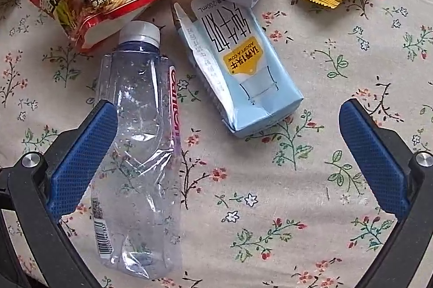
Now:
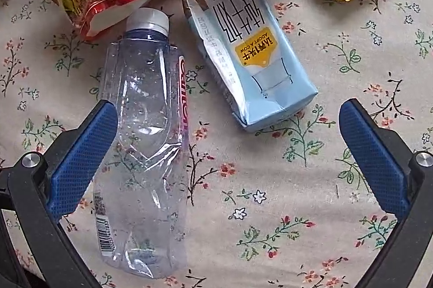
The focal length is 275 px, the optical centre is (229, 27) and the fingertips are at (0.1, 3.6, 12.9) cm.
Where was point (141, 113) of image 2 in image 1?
[135, 121]
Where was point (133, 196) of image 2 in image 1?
[128, 200]
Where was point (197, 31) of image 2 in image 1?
[187, 42]
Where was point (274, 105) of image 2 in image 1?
[261, 112]
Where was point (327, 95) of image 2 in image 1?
[315, 101]
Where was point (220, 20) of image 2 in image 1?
[208, 30]
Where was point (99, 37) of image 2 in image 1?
[93, 49]
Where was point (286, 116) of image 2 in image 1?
[274, 122]
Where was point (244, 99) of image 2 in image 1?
[232, 106]
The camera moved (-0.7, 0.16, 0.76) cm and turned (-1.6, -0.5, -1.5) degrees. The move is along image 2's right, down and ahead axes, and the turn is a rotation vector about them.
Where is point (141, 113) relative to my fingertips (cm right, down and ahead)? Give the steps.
Same point in image 1: (135, 121)
Lens distortion: too large to triangulate
Depth ≈ 16.4 cm
Right of the camera ≈ -5.7 cm
Down from the camera ≈ 5.5 cm
From the fingertips = (right, down, depth) - fingertips = (-5.7, 5.5, 16.4) - (0.1, 3.6, 12.9) = (-5.8, 1.9, 3.5) cm
Between the fingers? no
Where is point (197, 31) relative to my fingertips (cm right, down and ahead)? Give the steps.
Same point in image 1: (187, 42)
Lens distortion: small
With the camera's turn undone = (187, 42) rotated by (1.6, 0.5, 1.5) degrees = (189, 33)
Shift in x = 189 - 197 = -8 px, too small to triangulate
Depth ≈ 18.9 cm
Right of the camera = (x - centre x) * depth / focal length = (197 - 229) * 18.9 / 275 = -2.2 cm
Down from the camera = (y - centre y) * depth / focal length = (31 - 27) * 18.9 / 275 = 0.3 cm
From the fingertips = (right, down, depth) - fingertips = (-2.2, 0.3, 18.9) - (0.1, 3.6, 12.9) = (-2.3, -3.3, 6.0) cm
Between the fingers? no
